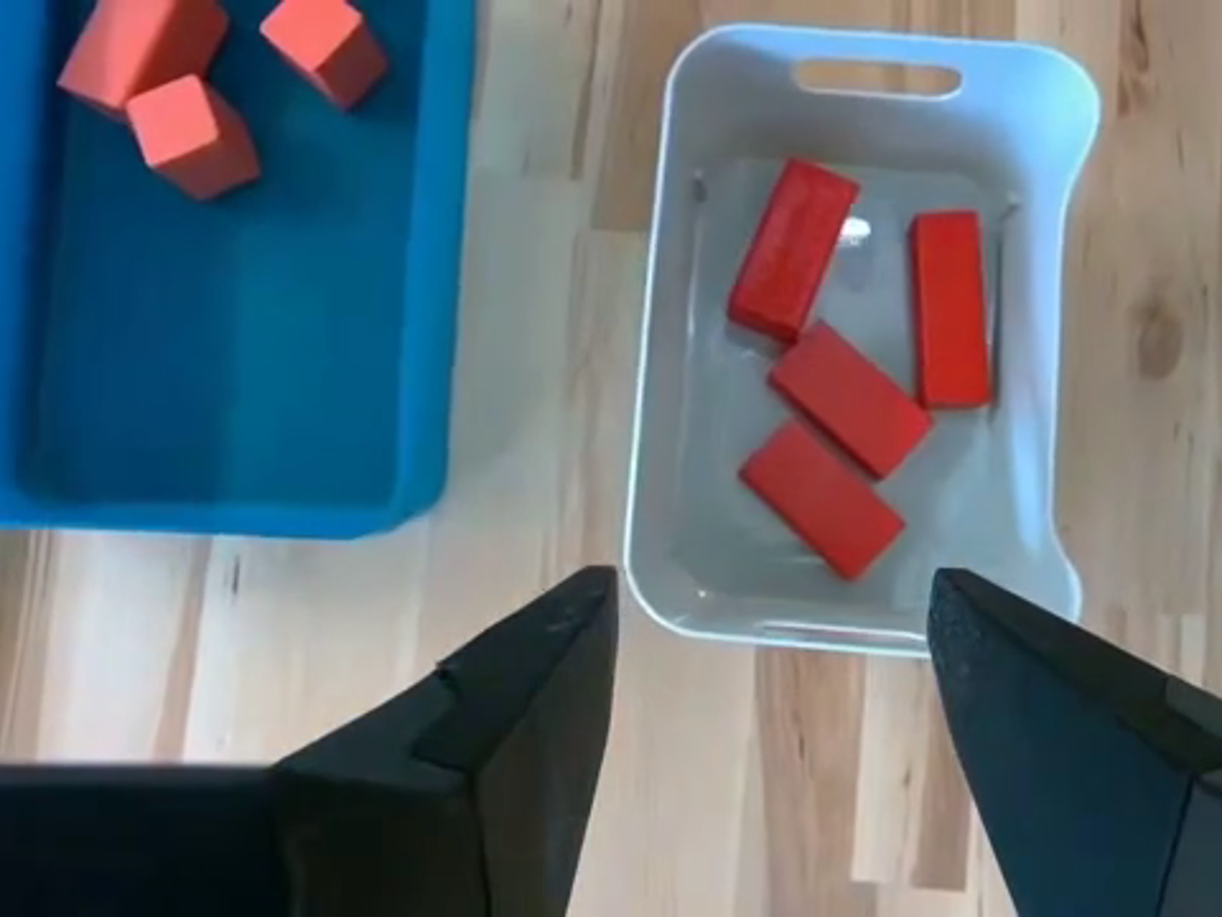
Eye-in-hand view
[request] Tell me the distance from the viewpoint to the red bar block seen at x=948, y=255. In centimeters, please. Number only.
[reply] 31.7
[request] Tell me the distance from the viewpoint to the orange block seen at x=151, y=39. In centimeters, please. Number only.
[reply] 31.4
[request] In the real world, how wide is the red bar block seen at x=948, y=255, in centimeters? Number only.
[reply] 2.6
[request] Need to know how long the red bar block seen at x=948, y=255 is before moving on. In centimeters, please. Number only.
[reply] 7.5
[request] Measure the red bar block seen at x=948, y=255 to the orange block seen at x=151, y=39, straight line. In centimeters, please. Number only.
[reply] 31.8
